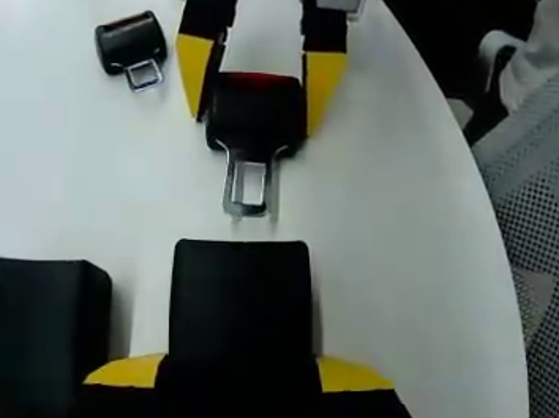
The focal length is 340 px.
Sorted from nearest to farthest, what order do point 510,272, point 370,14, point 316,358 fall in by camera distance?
point 316,358 → point 510,272 → point 370,14

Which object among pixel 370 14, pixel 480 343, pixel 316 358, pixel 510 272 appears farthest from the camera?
pixel 370 14

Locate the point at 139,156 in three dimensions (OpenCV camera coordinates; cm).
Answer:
(-7.4, -2.8, 16.6)

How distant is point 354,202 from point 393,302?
5.4 centimetres

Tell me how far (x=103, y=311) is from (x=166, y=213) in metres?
0.056

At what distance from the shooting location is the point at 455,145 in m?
0.202

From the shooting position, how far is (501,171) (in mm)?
187

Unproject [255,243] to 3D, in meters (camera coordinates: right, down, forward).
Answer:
(-0.008, 0.012, 0.116)

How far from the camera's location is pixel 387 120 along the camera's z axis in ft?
0.665

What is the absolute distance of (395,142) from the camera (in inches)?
7.63

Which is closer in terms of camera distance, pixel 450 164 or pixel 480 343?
pixel 480 343

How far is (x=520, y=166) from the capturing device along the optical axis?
17.4 cm

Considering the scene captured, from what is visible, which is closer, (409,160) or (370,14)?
(409,160)

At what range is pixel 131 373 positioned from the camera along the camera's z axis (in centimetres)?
8.7

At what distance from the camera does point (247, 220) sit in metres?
0.156

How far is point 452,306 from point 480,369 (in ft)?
0.124

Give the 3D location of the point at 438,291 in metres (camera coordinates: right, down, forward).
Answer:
(0.079, 0.040, 0.150)

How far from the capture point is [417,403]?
12.2cm

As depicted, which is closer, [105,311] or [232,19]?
[105,311]

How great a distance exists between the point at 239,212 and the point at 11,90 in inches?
8.21

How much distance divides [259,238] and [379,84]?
14.8 centimetres

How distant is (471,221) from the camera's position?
17.2cm

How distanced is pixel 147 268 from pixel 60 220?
0.055 m
